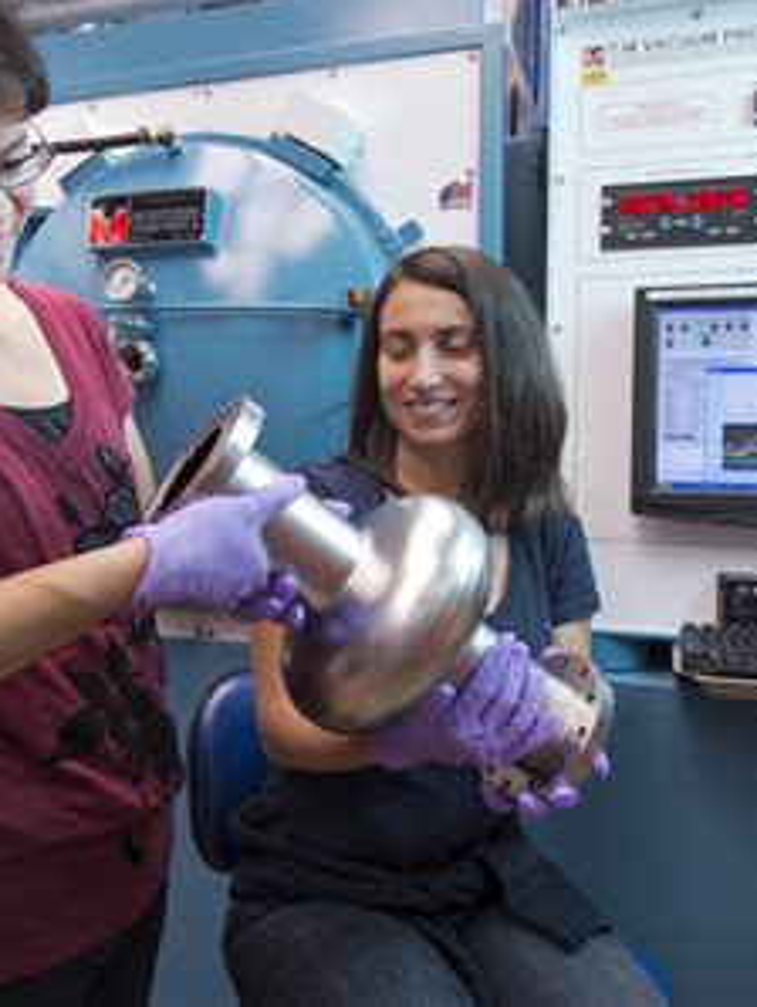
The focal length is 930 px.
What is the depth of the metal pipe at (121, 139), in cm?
161.9
